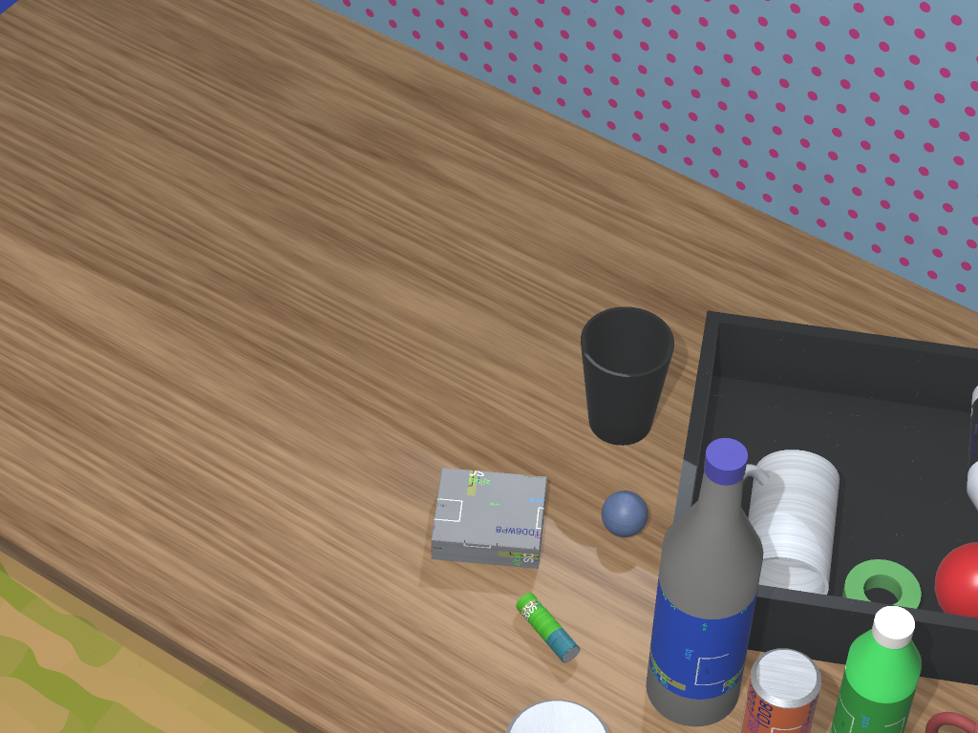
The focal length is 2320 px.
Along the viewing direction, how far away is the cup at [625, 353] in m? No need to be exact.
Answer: 2.0
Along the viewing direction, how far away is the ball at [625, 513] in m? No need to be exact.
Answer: 2.0
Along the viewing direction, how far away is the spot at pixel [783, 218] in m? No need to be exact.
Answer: 2.4
